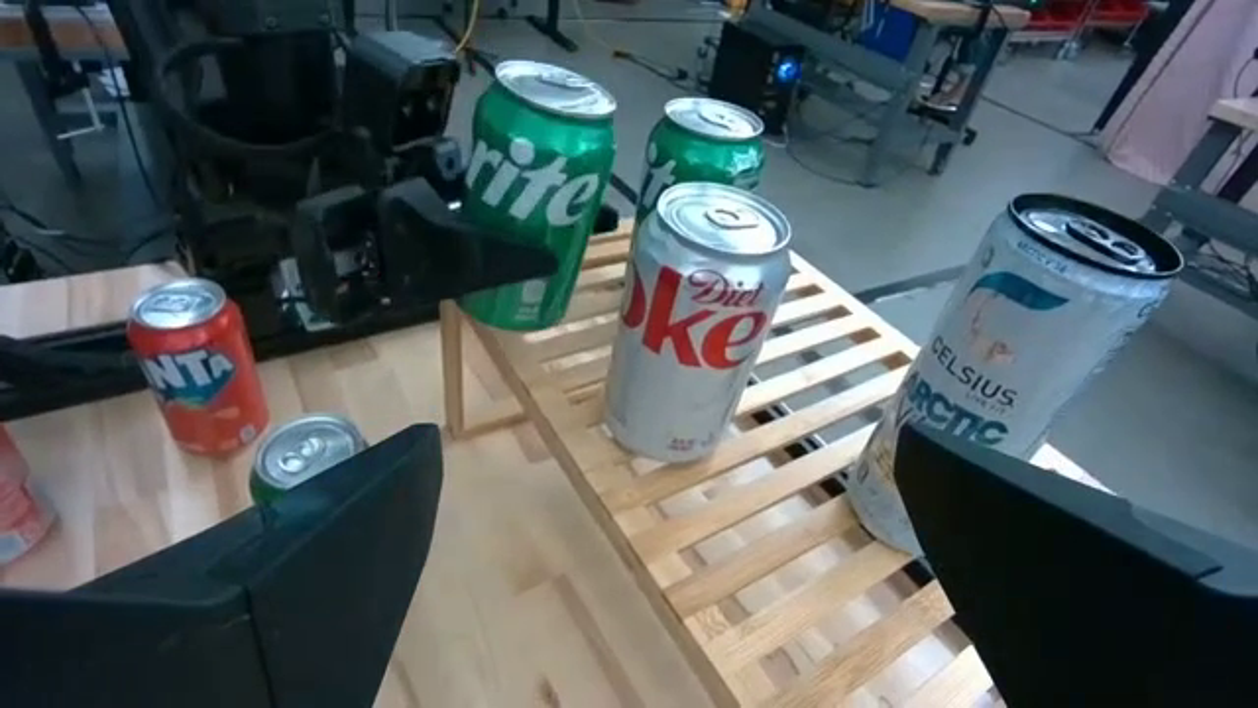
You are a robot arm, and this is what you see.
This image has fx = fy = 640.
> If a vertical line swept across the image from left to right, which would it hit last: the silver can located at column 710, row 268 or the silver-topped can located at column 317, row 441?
the silver can
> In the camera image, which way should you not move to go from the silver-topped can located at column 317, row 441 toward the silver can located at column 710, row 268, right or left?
left
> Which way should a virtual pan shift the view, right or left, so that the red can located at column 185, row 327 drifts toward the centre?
left
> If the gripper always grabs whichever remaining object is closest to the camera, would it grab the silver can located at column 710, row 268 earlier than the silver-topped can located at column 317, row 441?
yes
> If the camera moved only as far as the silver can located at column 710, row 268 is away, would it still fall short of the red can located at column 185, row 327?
yes
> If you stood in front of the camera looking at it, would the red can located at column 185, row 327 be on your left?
no
